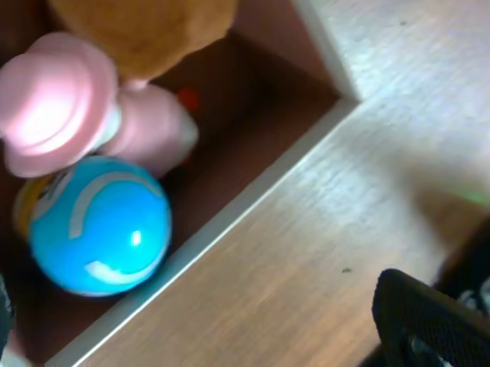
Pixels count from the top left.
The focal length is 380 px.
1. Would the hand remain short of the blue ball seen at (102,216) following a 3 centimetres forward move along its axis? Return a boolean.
True
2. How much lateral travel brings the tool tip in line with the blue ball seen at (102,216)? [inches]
Just about 1.4 inches to the left.
